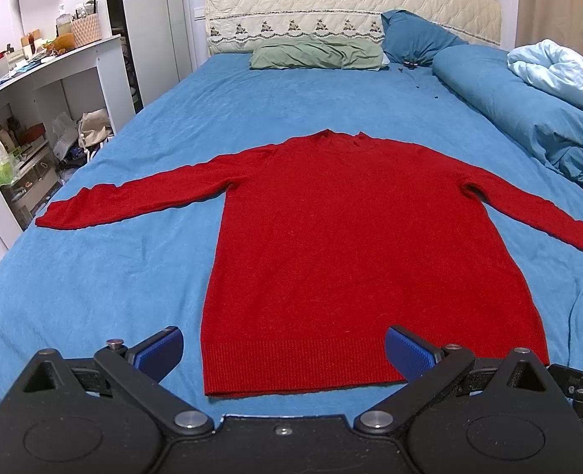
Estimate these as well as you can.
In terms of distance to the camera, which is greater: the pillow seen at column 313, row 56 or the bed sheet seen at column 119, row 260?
The pillow lies farther out.
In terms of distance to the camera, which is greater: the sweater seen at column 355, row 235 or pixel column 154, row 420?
The sweater seen at column 355, row 235 lies farther out.
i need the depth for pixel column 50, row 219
Close to 18.9 inches.
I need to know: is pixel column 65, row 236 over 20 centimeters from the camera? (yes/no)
Yes.
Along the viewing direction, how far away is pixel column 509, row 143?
That's 27.2 inches.
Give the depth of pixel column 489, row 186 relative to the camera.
Estimated at 21.1 inches.
